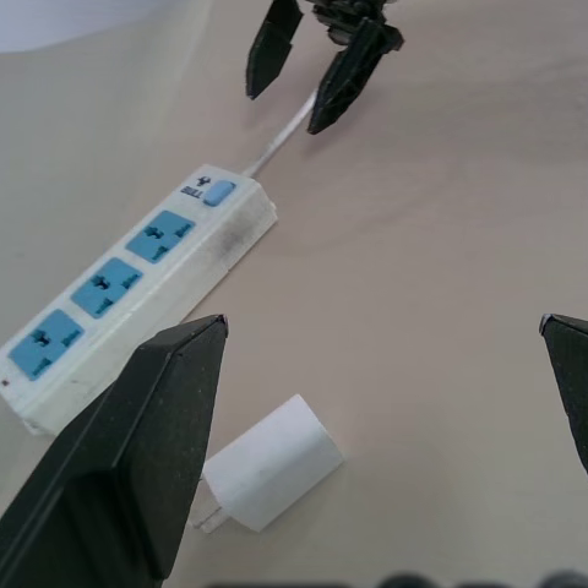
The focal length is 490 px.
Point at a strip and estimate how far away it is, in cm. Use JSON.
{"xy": [130, 295], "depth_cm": 25.7}
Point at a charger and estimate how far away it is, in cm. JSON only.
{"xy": [272, 463], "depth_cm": 17.8}
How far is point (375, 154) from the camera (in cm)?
31.6
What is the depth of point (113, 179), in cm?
40.0
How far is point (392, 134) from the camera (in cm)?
32.5
